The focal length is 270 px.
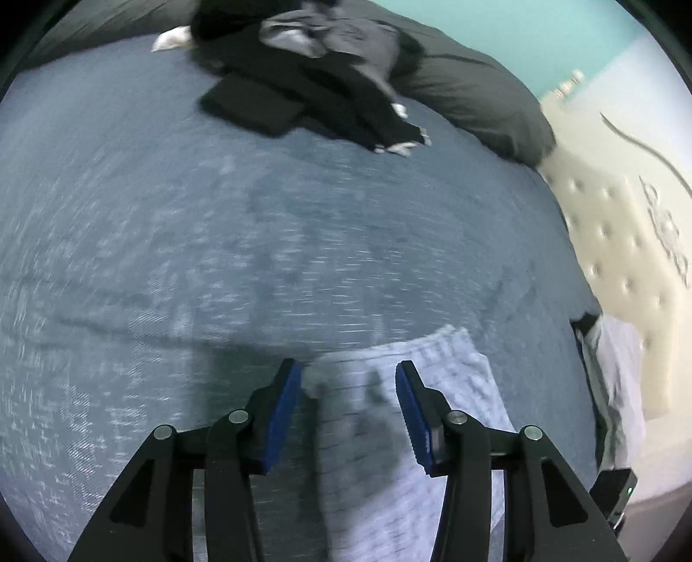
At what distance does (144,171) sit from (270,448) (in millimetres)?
232

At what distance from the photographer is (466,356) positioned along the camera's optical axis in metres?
0.224

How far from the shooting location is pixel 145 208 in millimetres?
153

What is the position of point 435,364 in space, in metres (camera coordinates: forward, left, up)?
(0.206, -0.072, -0.058)

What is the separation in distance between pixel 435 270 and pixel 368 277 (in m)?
0.092

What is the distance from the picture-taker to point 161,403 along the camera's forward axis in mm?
114

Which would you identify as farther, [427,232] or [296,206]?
[427,232]

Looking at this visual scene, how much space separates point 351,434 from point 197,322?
0.389ft

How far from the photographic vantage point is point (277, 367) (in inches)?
6.27

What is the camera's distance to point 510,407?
25.1 cm

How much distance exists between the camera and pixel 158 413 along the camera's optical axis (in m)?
0.111

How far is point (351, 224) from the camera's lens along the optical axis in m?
0.246

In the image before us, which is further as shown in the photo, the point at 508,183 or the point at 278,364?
the point at 508,183

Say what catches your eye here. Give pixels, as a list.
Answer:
- checked shorts (404, 437)
- tufted headboard (623, 241)

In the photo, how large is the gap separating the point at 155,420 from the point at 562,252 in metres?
0.892

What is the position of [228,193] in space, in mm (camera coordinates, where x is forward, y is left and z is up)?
(195, 99, 84)

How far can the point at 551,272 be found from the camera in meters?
0.478

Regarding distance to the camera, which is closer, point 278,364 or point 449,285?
point 278,364
